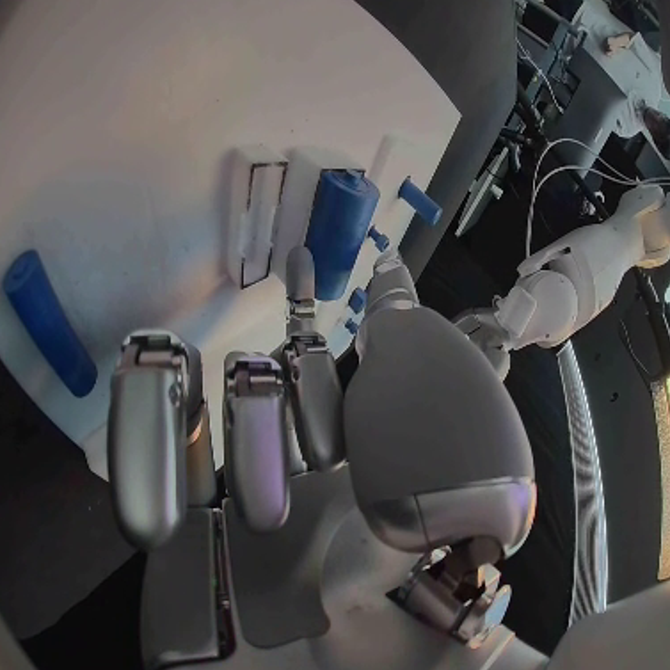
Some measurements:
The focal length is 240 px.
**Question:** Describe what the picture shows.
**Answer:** A metallic robotic hand reaches toward a white surface holding several blue parts, with a white robot arm and dark equipment in the background.

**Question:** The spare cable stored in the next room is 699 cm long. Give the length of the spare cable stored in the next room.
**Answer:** The spare cable is 699 cm long.

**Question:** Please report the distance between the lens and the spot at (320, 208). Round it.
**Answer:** 11 centimetres

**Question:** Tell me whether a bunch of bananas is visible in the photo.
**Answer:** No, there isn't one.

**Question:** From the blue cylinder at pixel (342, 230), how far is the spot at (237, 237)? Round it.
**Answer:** 5 centimetres

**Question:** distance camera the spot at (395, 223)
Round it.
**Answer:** 26 centimetres

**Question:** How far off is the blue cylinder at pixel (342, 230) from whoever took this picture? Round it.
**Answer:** 11 centimetres

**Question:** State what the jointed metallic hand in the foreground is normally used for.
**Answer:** It is normally used for gripping and handling objects.

